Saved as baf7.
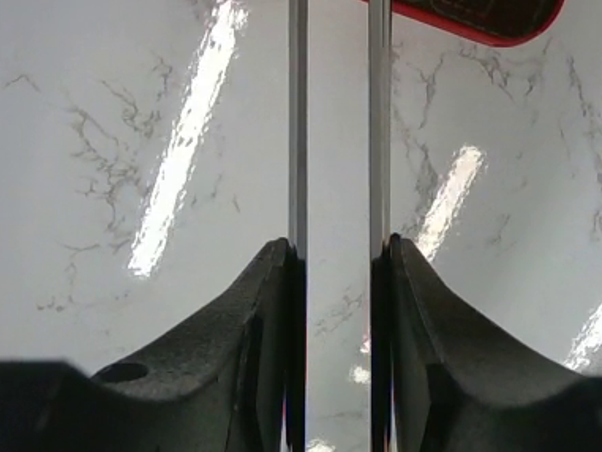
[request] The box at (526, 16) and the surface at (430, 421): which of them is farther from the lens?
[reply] box at (526, 16)
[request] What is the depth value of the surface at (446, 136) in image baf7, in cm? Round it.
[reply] 30
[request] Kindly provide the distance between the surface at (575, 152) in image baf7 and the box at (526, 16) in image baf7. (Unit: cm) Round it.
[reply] 10
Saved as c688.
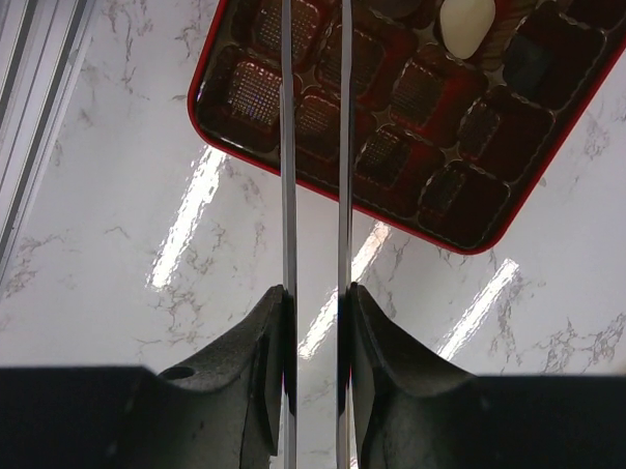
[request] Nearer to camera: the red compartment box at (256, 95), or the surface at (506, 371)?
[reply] red compartment box at (256, 95)
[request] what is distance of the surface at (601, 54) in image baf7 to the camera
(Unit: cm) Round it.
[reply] 28
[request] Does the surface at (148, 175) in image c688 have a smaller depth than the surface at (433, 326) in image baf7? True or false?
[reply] false
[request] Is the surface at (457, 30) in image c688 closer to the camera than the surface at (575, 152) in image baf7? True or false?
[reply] true
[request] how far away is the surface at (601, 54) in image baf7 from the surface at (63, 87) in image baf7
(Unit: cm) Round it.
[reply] 26
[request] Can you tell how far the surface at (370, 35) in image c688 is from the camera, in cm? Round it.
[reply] 23
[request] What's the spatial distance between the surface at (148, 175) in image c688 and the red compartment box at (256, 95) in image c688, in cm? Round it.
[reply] 9
